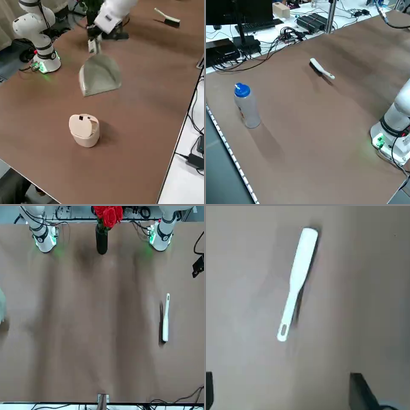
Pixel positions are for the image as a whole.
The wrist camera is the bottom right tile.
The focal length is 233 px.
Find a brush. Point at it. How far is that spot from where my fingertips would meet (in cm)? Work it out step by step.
Where the fingertips would meet: pixel (282, 376), depth ≈ 15.6 cm
Brush: pixel (300, 267), depth ≈ 56.6 cm
Forward = object depth - fingertip depth = 56.6 - 15.6 = 41.0 cm
Right of the fingertips ≈ 2.2 cm
Down from the fingertips ≈ -13.2 cm
Straight-line distance = √(forward² + right² + down²) = √(41.0² + 2.2² + (-13.2)²) = 43.1 cm
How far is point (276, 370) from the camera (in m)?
0.650
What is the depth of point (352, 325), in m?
0.625
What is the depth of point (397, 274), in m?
0.601
